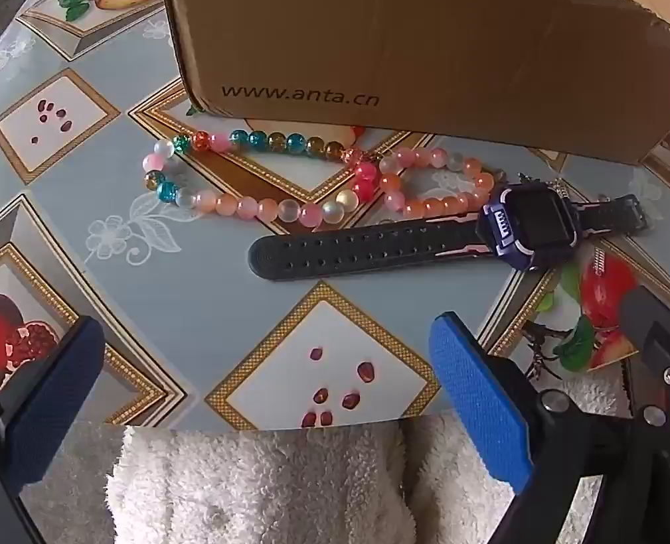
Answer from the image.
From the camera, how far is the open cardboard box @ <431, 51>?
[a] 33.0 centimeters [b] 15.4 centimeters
[b]
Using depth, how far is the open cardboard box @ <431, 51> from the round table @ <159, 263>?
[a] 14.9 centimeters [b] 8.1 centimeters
[a]
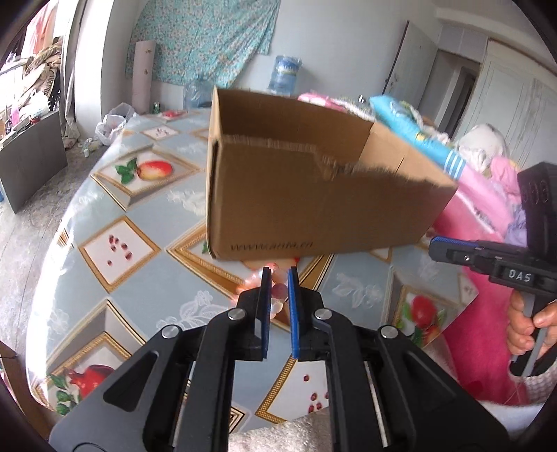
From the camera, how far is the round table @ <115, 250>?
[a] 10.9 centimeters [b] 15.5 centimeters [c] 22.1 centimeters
[b]
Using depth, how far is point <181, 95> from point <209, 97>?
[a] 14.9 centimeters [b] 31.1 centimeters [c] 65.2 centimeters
[b]
